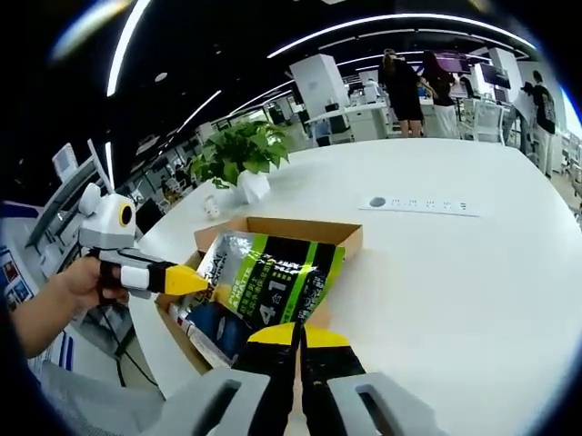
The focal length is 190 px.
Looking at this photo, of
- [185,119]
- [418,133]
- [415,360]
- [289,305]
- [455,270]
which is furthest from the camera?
[185,119]

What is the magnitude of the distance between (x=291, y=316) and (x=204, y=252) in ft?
0.980

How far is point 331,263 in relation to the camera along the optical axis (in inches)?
5.09

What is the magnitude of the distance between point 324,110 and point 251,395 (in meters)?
5.774

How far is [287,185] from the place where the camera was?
2.331 ft

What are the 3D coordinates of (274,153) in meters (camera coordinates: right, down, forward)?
(-0.079, -0.267, 0.594)

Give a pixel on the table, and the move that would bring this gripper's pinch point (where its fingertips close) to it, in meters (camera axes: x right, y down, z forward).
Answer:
(455, 291), offset (0.214, 0.026, 0.071)

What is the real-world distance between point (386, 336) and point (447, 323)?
88mm

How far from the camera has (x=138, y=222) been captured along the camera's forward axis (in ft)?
6.242

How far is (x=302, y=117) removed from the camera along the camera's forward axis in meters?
4.975

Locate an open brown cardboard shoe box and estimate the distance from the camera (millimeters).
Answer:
(300,227), 385 millimeters

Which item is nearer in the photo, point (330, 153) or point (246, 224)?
point (246, 224)

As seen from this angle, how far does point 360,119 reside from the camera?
2.528 meters

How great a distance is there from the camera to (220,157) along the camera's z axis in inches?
21.72

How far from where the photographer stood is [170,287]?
0.157 m

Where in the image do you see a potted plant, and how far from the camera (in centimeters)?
[241, 154], 57.0 centimeters

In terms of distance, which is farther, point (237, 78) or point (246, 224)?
point (237, 78)

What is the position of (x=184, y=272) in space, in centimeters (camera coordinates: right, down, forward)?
(-11.5, 3.9, 16.8)

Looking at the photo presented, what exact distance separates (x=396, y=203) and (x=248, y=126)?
0.517 metres

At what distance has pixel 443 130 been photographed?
174.8cm

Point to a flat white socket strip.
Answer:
(423, 206)
